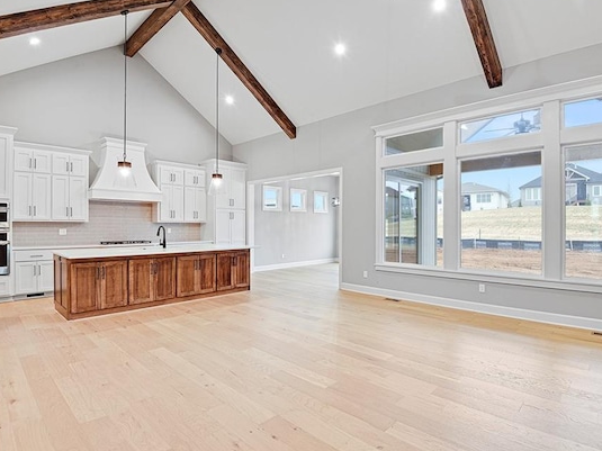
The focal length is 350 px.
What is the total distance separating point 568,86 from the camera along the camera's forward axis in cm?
419

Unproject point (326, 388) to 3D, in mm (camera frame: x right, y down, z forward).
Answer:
(202, 1264, 2711)

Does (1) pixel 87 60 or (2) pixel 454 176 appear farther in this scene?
(1) pixel 87 60

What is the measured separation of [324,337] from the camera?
12.8 ft

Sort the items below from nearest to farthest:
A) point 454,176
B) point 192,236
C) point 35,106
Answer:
point 454,176 < point 35,106 < point 192,236

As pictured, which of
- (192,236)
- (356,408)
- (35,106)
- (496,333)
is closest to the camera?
(356,408)

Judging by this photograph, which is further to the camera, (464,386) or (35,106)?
(35,106)

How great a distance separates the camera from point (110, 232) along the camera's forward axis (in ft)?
23.6

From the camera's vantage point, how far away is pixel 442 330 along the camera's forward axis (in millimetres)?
4169

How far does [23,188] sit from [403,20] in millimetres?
6508

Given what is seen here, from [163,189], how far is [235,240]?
6.85 ft

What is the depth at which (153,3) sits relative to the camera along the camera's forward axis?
17.6 feet

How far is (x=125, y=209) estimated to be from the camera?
7427mm

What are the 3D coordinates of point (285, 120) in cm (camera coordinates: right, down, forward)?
(-33, -225, 751)

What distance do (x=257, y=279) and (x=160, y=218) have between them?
2.49 meters

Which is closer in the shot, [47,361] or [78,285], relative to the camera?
[47,361]

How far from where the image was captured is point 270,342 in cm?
377

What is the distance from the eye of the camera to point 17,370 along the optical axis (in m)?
3.08

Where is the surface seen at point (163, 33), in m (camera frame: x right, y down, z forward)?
(-2.68, -3.77, 6.88)

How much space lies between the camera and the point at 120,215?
7359 millimetres

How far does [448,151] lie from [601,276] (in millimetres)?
2518

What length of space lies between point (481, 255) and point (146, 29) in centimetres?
697

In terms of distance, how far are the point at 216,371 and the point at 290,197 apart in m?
7.54
